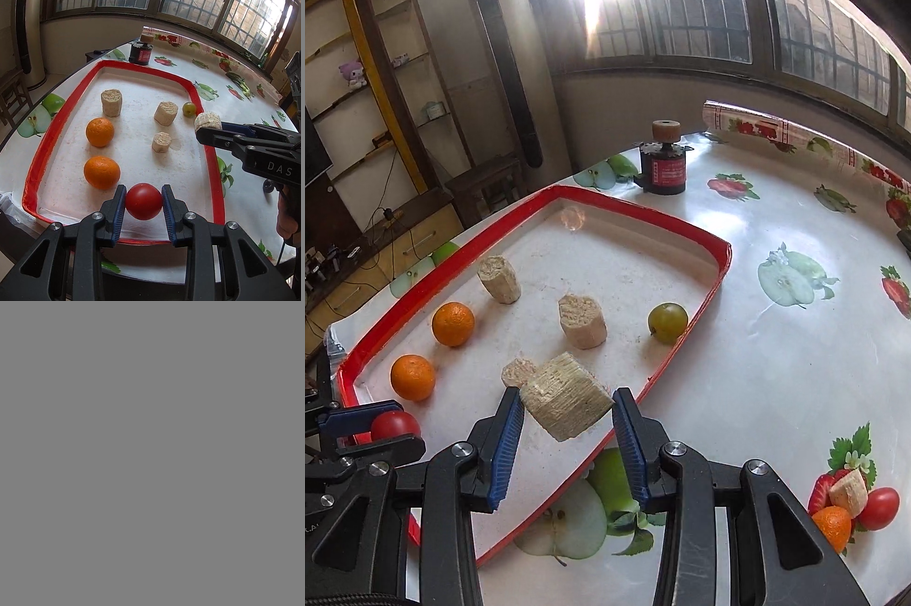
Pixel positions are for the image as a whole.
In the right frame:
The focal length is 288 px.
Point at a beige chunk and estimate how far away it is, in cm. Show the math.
Position in the image: (566, 403)
Opposite edges: (535, 370), (593, 425)
Size in the image = sqrt((593 - 535)^2 + (425 - 370)^2) = 80 px
Real size ≈ 3.2 cm
Depth = focal length * real size / size in the image = 288 * 3.2 / 80 = 11.5 cm
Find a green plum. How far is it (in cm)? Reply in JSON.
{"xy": [667, 323], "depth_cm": 17.8}
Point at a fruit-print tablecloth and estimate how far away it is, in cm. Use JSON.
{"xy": [792, 350], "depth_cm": 16.4}
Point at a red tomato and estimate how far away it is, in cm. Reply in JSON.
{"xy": [395, 424], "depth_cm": 14.3}
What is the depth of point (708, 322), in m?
0.196
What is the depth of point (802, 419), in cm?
13.3
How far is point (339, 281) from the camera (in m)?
1.290
